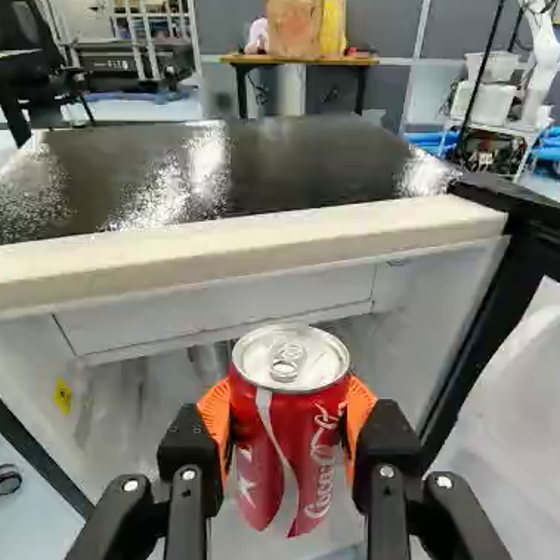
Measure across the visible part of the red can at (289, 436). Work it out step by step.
True size ≈ 11.3 cm
Opposite edges: (289, 325), (289, 535)
Size in the image = 535 - 325 = 210 px
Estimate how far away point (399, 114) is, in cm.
294.5
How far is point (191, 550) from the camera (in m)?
0.10
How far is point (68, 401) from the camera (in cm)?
32.7
